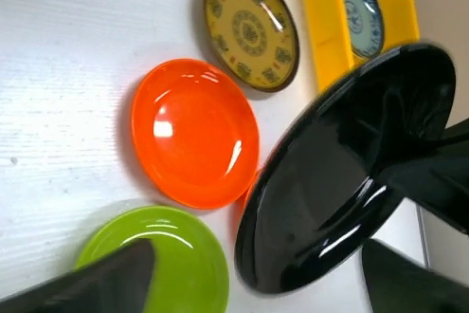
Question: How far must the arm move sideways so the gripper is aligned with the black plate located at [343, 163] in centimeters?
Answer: Right: 4.9 cm.

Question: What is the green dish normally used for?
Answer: It is normally used for holding or serving food.

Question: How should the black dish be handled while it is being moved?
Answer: It should be gripped securely by its rim and set down gently to avoid dropping or chipping it.

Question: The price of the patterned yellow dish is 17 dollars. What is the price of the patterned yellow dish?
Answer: 17 dollars

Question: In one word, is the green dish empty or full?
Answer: Empty

